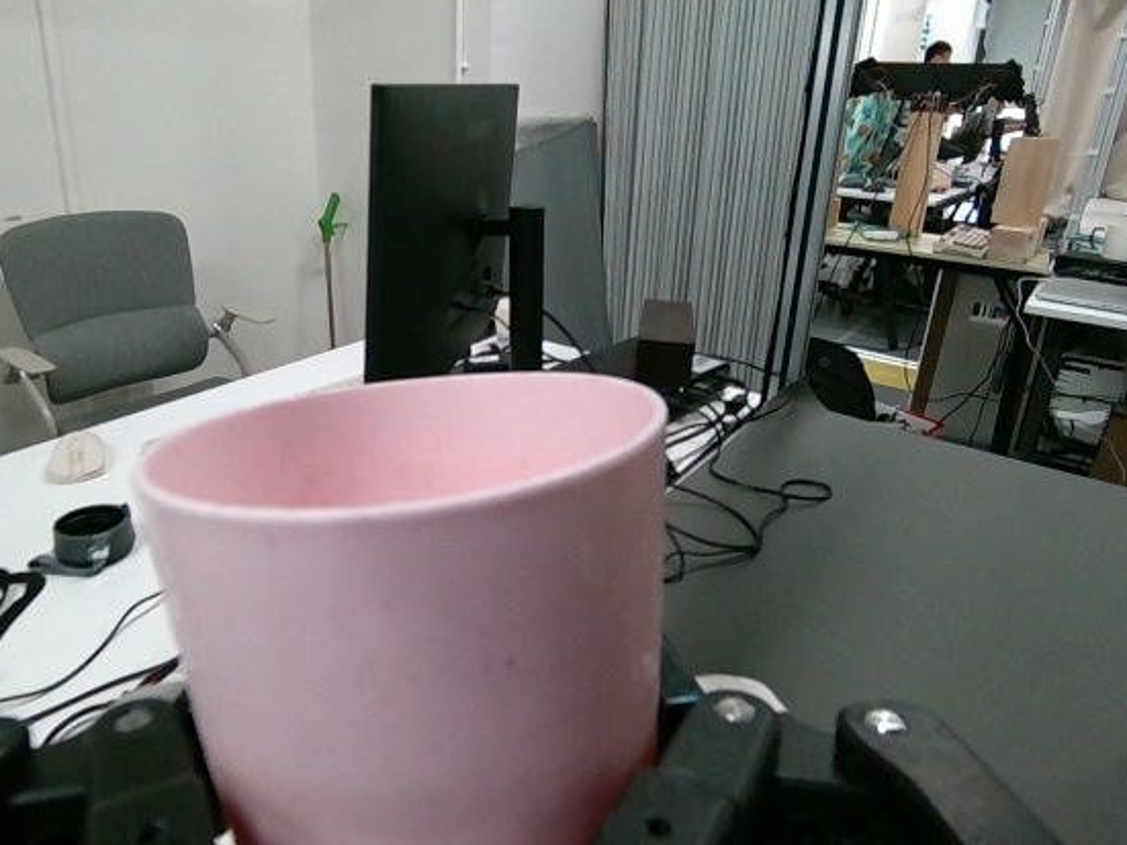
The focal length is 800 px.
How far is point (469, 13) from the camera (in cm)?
213.4
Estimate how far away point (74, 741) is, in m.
0.109
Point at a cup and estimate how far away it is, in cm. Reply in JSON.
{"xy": [410, 569], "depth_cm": 8.0}
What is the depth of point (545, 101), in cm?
235.4
